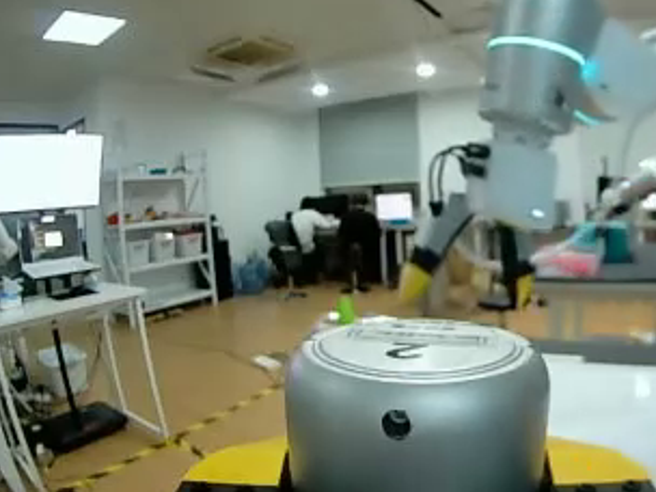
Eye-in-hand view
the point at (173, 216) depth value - 479 cm
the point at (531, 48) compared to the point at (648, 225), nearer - The point at (531, 48)
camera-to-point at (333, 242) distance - 562 cm
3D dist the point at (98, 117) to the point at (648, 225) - 587 cm
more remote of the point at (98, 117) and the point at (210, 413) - The point at (98, 117)
